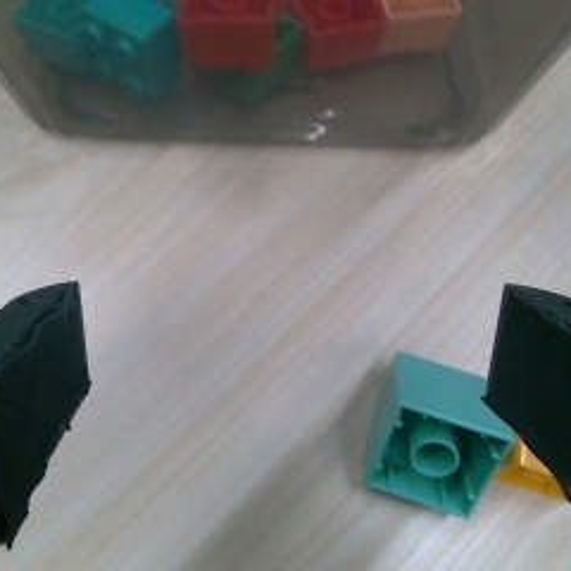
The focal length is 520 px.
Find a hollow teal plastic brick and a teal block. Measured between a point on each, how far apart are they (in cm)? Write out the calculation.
Hollow teal plastic brick: pixel (441, 438), depth ~ 14.3 cm
Teal block: pixel (124, 34), depth ~ 15.7 cm
Offset across the image ~ 15.0 cm
Depth offset = 15.7 - 14.3 = 1.4 cm
Total distance = sqrt(offset across the image**2 + depth offset**2) = sqrt(15.0**2 + 1.4**2) = 15.1 cm
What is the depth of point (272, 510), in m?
0.158
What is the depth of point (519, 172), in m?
0.205
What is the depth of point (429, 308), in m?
0.183
